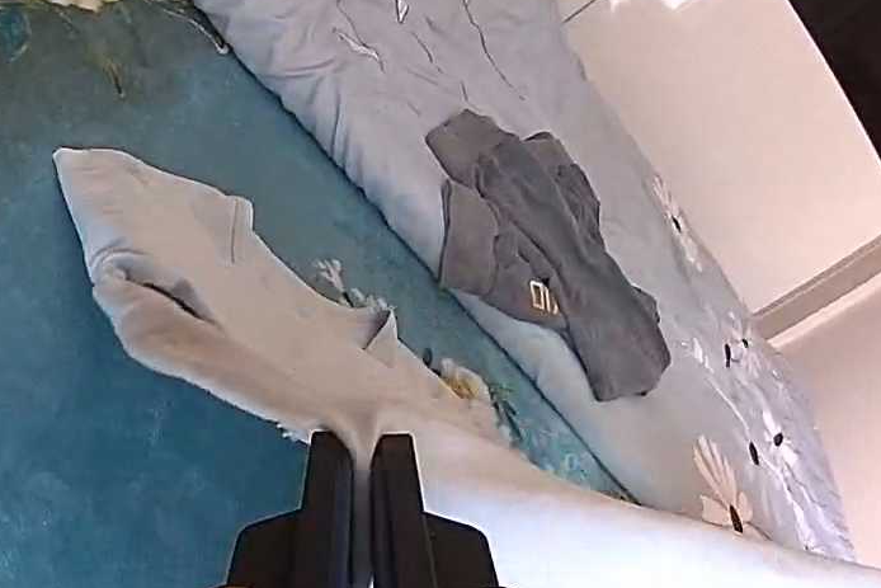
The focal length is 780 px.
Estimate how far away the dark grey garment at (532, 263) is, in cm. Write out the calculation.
Actual span: about 34.4 cm
Edges: (452, 117), (607, 400)
Span in pixels = sqrt((607 - 452)^2 + (400 - 117)^2) = 323 px
Distance = focal length * actual span / span in pixels = 780 * 34.4 / 323 = 83.1 cm
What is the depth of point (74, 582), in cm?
31.8
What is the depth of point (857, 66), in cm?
170.2
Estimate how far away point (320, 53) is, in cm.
68.5
